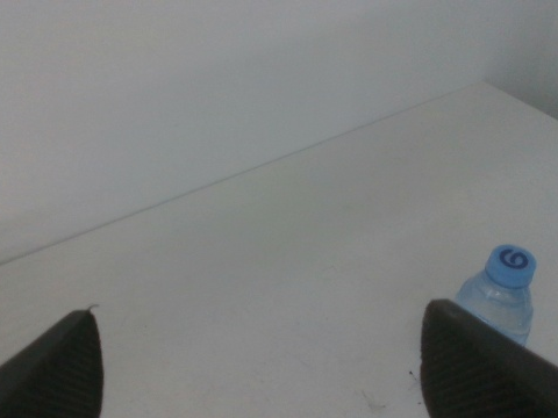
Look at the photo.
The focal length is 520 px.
Q1. Is the bottle located at column 501, row 289 nearer than 0.9 meters to the camera or not?
A1. Yes.

Q2. Can you tell if point column 4, row 383 is closer to the camera than point column 102, row 151?
A2. Yes.

Q3. Quick check: how far is point column 443, row 187 from the bottle located at column 501, row 289 in metres?
A3. 0.279

